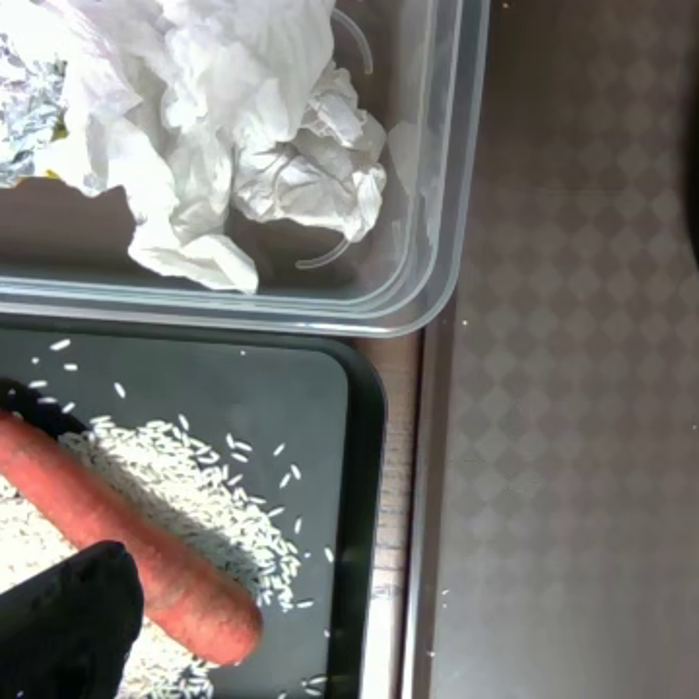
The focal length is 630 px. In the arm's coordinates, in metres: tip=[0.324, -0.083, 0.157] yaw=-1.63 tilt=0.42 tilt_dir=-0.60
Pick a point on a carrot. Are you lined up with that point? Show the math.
Carrot: at (200, 604)
Going straight down, the gripper lands at: (338, 395)
Gap right in the image: about -0.052 m
Gap up in the image: about -0.071 m
Image right, in the arm's axes = (cos(yaw), sin(yaw)) = (cos(-1.63), sin(-1.63)) = (-0.059, -0.998)
Image up, in the arm's axes = (-sin(yaw), cos(yaw)) = (0.998, -0.059)
Move = gap right * image right + gap up * image up = -0.052 * (-0.059, -0.998) + (-0.071) * (0.998, -0.059) = (-0.068, 0.056) m
Goal = tip + move = (0.324, -0.083) + (-0.068, 0.056) = (0.256, -0.027) m
Distance to move = sqrt((-0.068)^2 + 0.056^2) = 0.088 m
Lined up (within 0.02 m)? 0.088 >= 0.02, so no
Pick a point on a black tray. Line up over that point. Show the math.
Black tray: at (278, 389)
Going straight down, the gripper lands at: (338, 395)
Gap right in the image: about -0.023 m
Gap up in the image: about 0.003 m
Image right, in the arm's axes = (cos(yaw), sin(yaw)) = (cos(-1.63), sin(-1.63)) = (-0.059, -0.998)
Image up, in the arm's axes = (-sin(yaw), cos(yaw)) = (0.998, -0.059)
Move = gap right * image right + gap up * image up = -0.023 * (-0.059, -0.998) + 0.003 * (0.998, -0.059) = (0.004, 0.023) m
Goal = tip + move = (0.324, -0.083) + (0.004, 0.023) = (0.328, -0.060) m
Distance to move = sqrt(0.004^2 + 0.023^2) = 0.023 m
Already lined up (within 0.02 m)? 0.023 >= 0.02, so no
